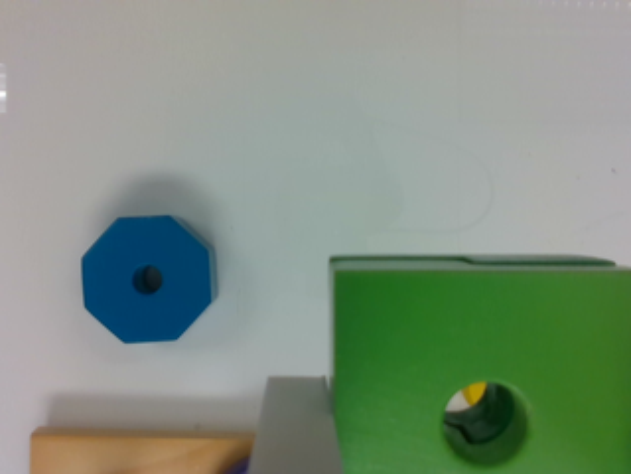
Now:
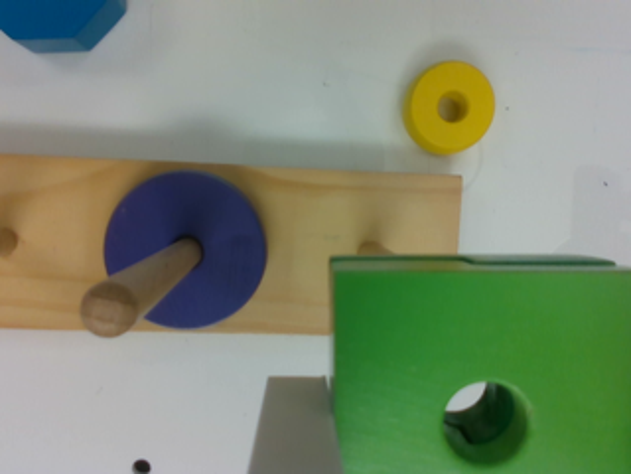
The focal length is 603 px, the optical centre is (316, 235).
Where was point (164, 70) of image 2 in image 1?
[249, 344]
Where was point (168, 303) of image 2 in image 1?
out of view
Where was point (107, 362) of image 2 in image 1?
out of view
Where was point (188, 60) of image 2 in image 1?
[269, 335]
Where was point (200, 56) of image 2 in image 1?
[279, 331]
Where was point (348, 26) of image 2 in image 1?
hidden
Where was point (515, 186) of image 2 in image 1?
hidden
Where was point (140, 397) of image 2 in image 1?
out of view
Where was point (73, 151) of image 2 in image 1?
[169, 417]
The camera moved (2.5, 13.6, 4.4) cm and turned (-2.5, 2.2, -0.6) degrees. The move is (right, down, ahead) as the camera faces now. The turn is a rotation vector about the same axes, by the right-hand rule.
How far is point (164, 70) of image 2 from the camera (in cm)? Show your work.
Same point in image 1: (249, 344)
Lens distortion: small
With the camera's turn undone = (249, 344) rotated by (2.5, -2.2, 0.6) degrees = (225, 317)
Shift in y = 317 - 70 = 247 px
Pixels from centre = 317 - 235 = 82 px
Depth = (focal length * move down - pixels from centre * move ahead) / shift = (603 * 13.6 - 82 * 4.4) / 247 = (8200.8 - 360.8) / 247 = 7840 / 247 = 31.7 cm
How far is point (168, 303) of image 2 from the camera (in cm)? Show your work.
Same point in image 1: out of view, so can't triangulate
Depth ~ 29.1 cm
